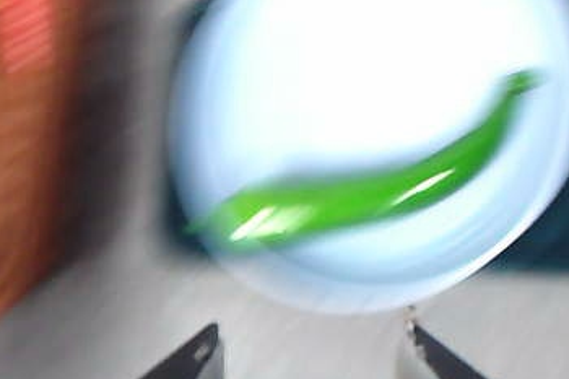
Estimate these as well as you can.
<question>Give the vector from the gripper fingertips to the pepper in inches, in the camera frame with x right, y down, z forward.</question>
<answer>[1.0, -1.3, 7.9]</answer>
